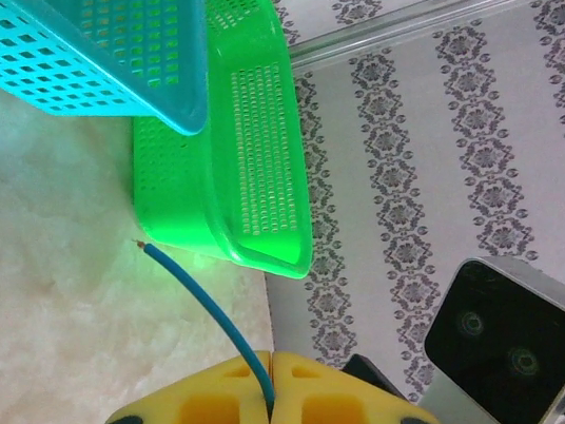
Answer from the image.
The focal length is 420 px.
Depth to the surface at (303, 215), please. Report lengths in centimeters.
52.8 centimeters.
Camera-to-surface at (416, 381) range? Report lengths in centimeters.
60.5 centimeters.
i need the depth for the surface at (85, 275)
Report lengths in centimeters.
29.3 centimeters.
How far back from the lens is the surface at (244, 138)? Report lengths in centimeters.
56.7 centimeters.
